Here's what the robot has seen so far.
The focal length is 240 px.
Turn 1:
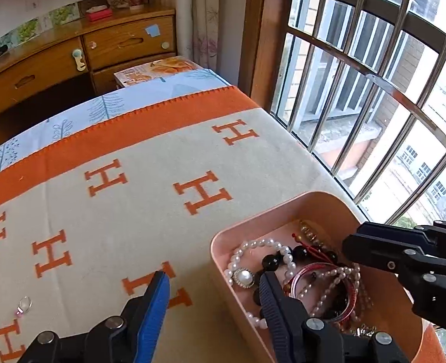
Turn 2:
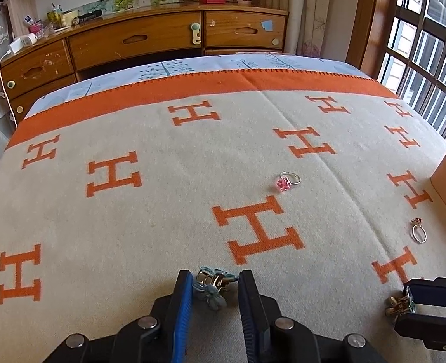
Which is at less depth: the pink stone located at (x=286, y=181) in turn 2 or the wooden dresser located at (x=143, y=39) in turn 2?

the pink stone

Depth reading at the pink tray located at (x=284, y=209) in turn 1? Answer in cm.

19.6 cm

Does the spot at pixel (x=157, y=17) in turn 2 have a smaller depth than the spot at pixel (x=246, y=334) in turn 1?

no

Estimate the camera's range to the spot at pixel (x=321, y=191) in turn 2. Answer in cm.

17.3 cm

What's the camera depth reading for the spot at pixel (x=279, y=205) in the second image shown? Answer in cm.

16.2 cm

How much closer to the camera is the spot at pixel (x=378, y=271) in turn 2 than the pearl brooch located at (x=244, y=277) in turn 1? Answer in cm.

5.7 cm

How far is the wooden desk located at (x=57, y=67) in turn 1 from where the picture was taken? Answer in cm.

63.5 cm

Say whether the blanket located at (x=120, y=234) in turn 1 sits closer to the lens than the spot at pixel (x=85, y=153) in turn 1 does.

yes

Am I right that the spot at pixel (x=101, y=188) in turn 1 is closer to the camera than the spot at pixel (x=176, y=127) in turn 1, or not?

yes

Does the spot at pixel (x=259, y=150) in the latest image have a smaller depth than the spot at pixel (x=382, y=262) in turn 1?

no

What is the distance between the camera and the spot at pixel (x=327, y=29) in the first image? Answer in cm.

55.6 cm

